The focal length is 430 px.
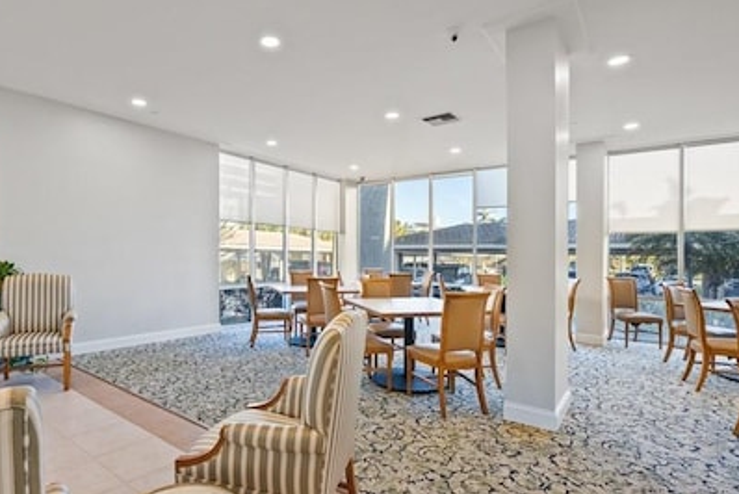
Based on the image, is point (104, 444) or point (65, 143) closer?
point (104, 444)

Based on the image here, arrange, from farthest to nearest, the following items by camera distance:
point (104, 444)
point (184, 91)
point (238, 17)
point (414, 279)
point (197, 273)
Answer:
point (414, 279)
point (197, 273)
point (184, 91)
point (238, 17)
point (104, 444)

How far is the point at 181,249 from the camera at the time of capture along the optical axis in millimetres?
5855

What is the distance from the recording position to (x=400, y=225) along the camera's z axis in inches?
361

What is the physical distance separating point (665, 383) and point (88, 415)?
5.28m

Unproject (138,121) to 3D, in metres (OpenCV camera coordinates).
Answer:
(-3.02, -1.61, 5.26)

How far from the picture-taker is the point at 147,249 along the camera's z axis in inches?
213

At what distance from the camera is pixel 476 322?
3520 millimetres

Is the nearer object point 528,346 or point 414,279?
point 528,346

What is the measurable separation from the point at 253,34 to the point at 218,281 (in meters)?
4.09

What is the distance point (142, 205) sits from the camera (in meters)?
5.35

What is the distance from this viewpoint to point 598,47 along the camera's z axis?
3.89 meters

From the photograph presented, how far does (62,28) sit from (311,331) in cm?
412

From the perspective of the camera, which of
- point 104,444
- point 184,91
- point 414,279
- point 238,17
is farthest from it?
point 414,279

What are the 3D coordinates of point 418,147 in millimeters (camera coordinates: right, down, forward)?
(682, -1517, 6984)

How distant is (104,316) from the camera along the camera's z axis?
4869 mm

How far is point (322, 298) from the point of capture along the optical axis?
517 cm

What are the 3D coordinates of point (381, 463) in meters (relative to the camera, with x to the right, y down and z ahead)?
(0.05, 1.32, 2.56)

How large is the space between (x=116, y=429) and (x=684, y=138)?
25.6 feet

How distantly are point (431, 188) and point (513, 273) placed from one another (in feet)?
18.5

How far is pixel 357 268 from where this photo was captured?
9.58 m

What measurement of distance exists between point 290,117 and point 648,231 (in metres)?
5.56

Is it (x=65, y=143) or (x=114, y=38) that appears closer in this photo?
(x=114, y=38)
